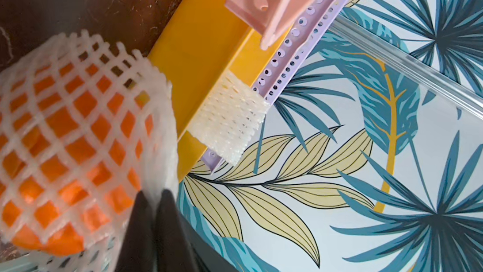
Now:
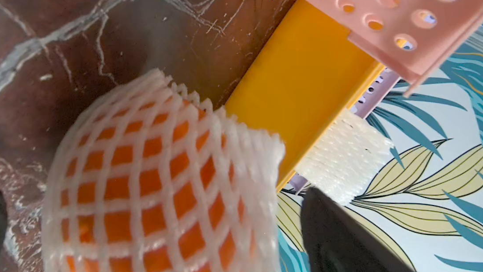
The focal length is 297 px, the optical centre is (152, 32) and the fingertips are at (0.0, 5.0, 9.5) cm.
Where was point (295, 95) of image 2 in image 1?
[190, 61]
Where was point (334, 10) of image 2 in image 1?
out of view
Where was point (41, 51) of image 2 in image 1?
out of view
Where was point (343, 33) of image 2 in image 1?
[222, 1]
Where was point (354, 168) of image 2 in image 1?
[241, 128]
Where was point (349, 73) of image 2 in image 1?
[230, 38]
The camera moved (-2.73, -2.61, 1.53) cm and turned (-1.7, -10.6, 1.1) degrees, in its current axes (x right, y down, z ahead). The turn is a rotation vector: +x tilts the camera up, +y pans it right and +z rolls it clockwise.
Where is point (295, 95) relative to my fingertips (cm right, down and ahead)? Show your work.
Match in image 1: (190, 61)
Lens distortion: small
With the camera's turn undone = (190, 61) rotated by (1.7, 10.6, -1.1) degrees = (248, 52)
Disparity in x = 248 − 295 = -47 px
Pixels from centre = 248 − 152 = 96 px
Depth = (focal length × move right − pixels from centre × move ahead) ÷ disparity = (297 × (-2.73) − 96 × 1.53) ÷ (-47) = (-810.81 − 146.88) ÷ (-47) = -957.69 ÷ (-47) = 20.4 cm
Right of the camera ≈ 9.8 cm
Down from the camera ≈ 4.0 cm
Offset = (right, down, depth) − fingertips = (9.8, 4.0, 20.4) − (0.0, 5.0, 9.5) = (9.8, -1.0, 10.9) cm
Between the fingers? no
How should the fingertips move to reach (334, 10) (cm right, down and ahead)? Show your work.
Match in image 1: out of view, so can't triangulate
Estimated depth ≈ 16.3 cm
Right of the camera = (x − centre x) × depth ÷ focal length = (334 − 152) × 16.3 ÷ 297 = 10.0 cm
Down from the camera = (y − centre y) × depth ÷ focal length = (10 − 32) × 16.3 ÷ 297 = -1.2 cm
Offset = (right, down, depth) − fingertips = (10.0, -1.2, 16.3) − (0.0, 5.0, 9.5) = (10.0, -6.2, 6.8) cm
Between the fingers? no
